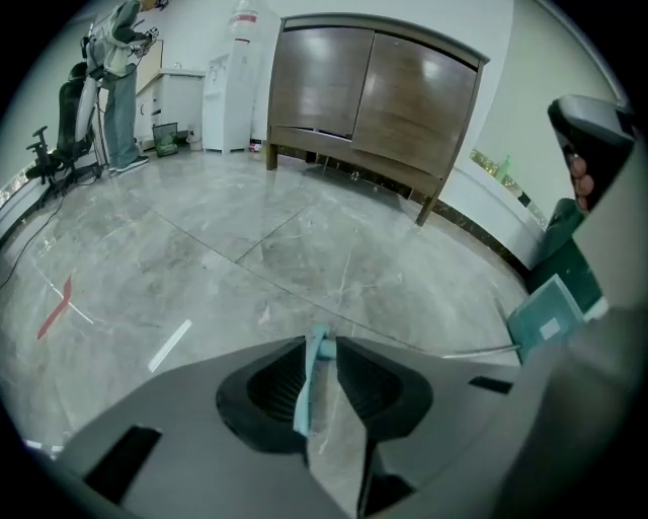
| point (243, 309) depth (from camera) (centimetres) | 20 |
| farther one between point (428, 347) and point (394, 129) | point (394, 129) |
| farther object (point (299, 214) | point (355, 317)) | point (299, 214) |
| point (246, 167) range from camera (centimetres) | 67 |
| point (239, 177) distance to camera (centimetres) | 55 |
| Distance (point (246, 167), point (299, 214)) (centimetres) | 54 |
